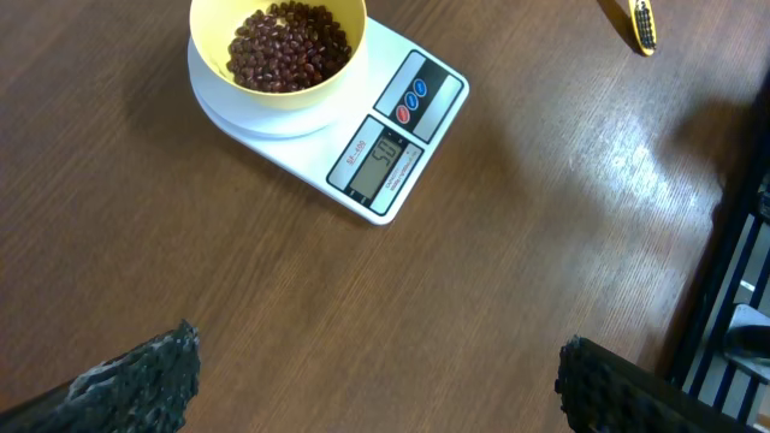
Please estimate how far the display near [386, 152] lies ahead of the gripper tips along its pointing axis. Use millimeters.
About 241mm
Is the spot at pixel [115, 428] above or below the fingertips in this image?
Below
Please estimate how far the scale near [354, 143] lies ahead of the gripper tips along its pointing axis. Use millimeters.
About 240mm
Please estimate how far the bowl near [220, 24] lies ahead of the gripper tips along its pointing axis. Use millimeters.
About 250mm
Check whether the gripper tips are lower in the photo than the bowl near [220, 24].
Yep
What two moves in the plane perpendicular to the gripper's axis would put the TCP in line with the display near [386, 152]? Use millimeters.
Right: 1mm / down: 21mm
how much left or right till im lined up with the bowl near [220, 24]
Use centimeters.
Left: 12.2cm
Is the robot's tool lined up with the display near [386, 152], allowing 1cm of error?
Nope
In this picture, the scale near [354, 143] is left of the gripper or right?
Left
